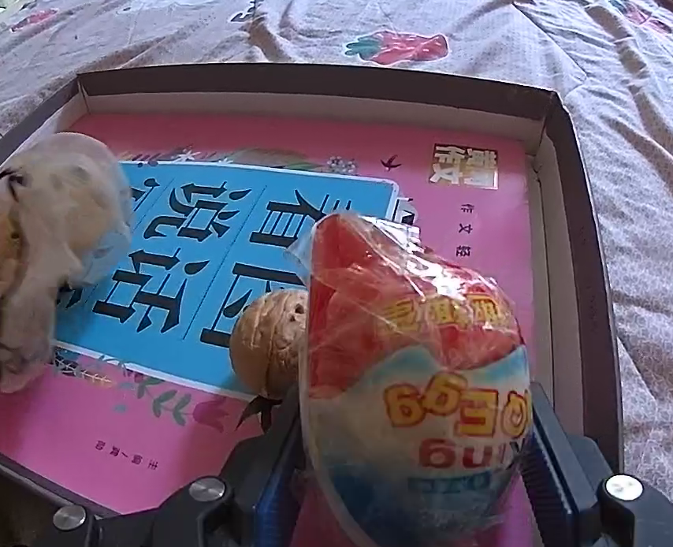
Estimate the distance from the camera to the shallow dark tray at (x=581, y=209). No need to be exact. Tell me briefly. The shallow dark tray at (x=581, y=209) sits about 160 millimeters away.
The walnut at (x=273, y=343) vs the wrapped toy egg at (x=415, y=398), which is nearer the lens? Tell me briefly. It's the wrapped toy egg.
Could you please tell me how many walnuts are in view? There is one walnut in view.
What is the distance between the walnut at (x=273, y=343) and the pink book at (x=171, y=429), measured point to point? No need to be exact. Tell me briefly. About 46 millimeters.
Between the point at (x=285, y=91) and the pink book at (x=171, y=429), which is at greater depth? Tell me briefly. It would be the point at (x=285, y=91).
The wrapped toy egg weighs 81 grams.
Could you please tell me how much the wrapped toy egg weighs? The wrapped toy egg weighs 81 grams.
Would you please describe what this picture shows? A gripper is at a plastic-wrapped red, white and blue toy egg, with a walnut, a pink book and a plastic-wrapped pale item in a shallow dark-rimmed box on a patterned cloth.
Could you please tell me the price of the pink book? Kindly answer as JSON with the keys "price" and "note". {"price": null, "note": "The price of the pink book can't be told from the photo."}
